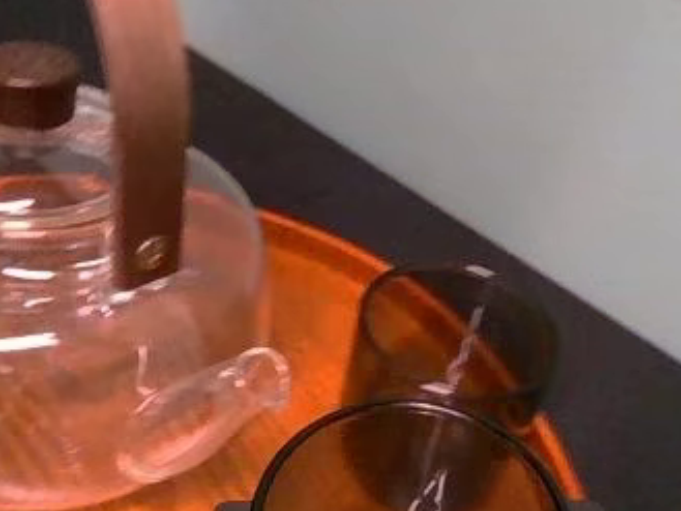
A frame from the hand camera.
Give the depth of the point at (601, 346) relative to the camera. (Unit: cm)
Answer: 36.8
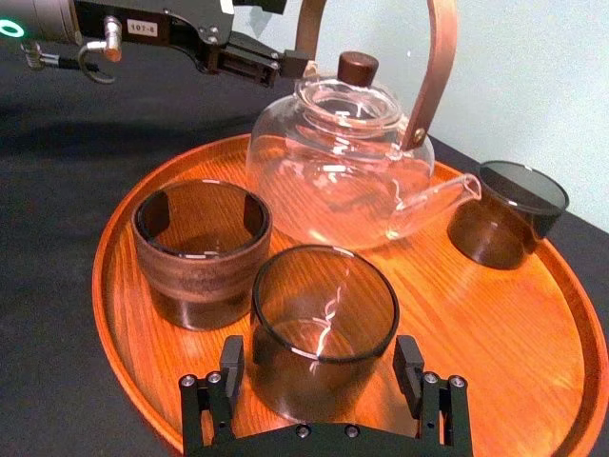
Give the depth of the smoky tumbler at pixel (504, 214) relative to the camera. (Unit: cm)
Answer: 26.3
